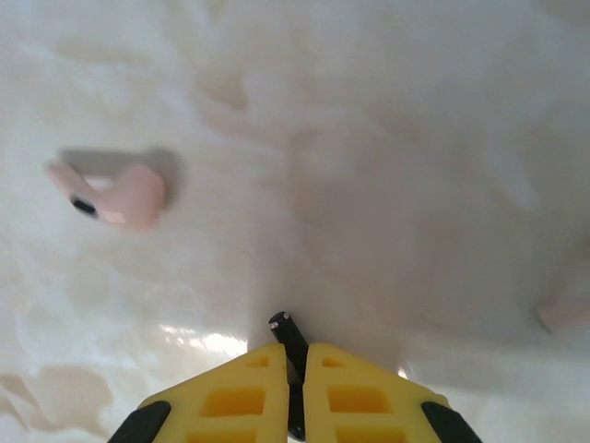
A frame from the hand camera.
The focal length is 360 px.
Any idea how far the point at (x=515, y=340) is from the pale pink earbud at (x=121, y=194)? Roughly is fine. -> Around 101 mm.
How far back from the lens is the pale pink earbud at (x=121, y=194)? Roughly is fine. -> The depth is 84 mm.
depth from camera for the black earbud at (x=290, y=335)
Roughly is fine. -> I'd say 93 mm.
Based on this photo, what's the distance between the black earbud at (x=290, y=335) and the point at (x=354, y=269)? Roughly is fine. -> That's roughly 24 mm.
What's the depth to the point at (x=95, y=430)? Roughly is fine. -> The camera is 116 mm from the point at (x=95, y=430).
Can you tell how far the point at (x=395, y=367) is from the camera? Roughly is fine. -> The camera is 95 mm from the point at (x=395, y=367).
